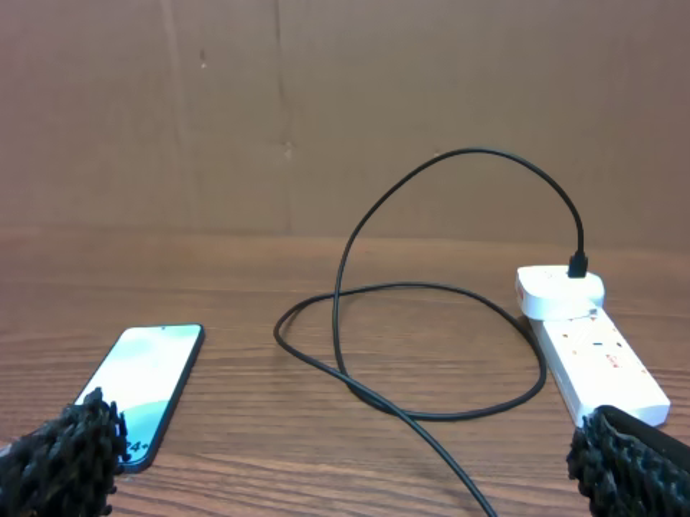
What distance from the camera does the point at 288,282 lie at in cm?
52.8

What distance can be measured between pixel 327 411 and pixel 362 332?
0.103 meters

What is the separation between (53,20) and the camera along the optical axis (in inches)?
23.16

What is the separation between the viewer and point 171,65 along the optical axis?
1.930ft

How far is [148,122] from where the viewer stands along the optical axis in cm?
62.3

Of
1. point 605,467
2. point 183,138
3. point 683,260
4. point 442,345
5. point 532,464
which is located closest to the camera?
point 605,467

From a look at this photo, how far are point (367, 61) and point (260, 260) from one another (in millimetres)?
272

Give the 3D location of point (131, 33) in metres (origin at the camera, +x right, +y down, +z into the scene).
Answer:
(-0.263, -0.278, 0.580)

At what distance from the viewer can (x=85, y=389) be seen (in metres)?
0.371

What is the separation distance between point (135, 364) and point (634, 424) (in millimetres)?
390

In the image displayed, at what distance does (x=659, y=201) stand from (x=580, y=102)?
0.164 m

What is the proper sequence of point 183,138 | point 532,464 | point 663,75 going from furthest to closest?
point 183,138
point 663,75
point 532,464

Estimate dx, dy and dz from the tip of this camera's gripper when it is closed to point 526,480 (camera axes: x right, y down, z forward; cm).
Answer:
(11.0, 10.4, 19.0)

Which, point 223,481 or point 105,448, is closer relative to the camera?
point 105,448

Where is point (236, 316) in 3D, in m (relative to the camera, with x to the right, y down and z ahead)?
(-0.107, 0.058, 0.470)

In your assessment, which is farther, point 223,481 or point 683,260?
point 683,260

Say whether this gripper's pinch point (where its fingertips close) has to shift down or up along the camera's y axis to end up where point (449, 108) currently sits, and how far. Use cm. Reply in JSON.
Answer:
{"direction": "up", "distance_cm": 21.6}

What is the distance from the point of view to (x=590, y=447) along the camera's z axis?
92 mm

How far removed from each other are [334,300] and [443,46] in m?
0.320

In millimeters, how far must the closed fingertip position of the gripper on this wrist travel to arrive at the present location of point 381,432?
249

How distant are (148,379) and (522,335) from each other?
32.1 cm

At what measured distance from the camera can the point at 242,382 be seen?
380mm

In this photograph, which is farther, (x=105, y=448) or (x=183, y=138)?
(x=183, y=138)

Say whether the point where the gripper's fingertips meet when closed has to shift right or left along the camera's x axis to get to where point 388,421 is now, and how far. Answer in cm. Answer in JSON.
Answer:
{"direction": "right", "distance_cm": 2.9}

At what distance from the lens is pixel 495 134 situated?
56.1 cm

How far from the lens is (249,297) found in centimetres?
50.1

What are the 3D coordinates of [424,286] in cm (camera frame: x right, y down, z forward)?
(8.8, 3.1, 50.9)
